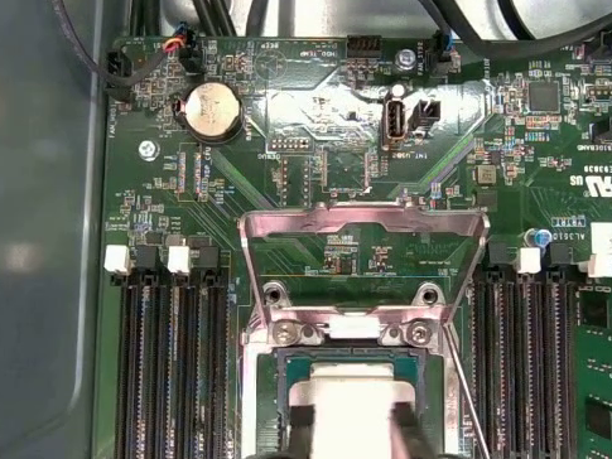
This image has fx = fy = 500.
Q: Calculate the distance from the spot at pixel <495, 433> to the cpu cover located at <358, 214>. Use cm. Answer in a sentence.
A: My estimate is 9.0cm.
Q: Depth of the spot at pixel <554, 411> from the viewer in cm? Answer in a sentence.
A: That's 17.0cm.
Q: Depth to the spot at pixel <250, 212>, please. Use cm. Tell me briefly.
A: Depth: 18.2cm.
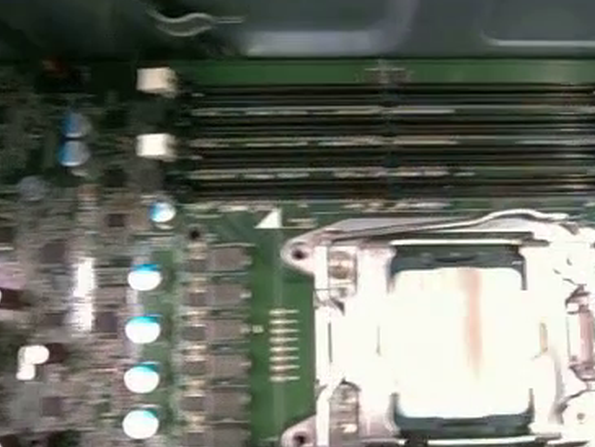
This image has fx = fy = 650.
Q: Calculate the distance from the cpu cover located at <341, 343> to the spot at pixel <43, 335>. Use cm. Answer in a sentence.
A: My estimate is 8.9cm.
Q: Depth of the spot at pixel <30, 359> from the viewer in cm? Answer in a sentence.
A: That's 18.7cm.
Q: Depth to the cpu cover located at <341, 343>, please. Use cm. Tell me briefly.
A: Depth: 19.1cm.
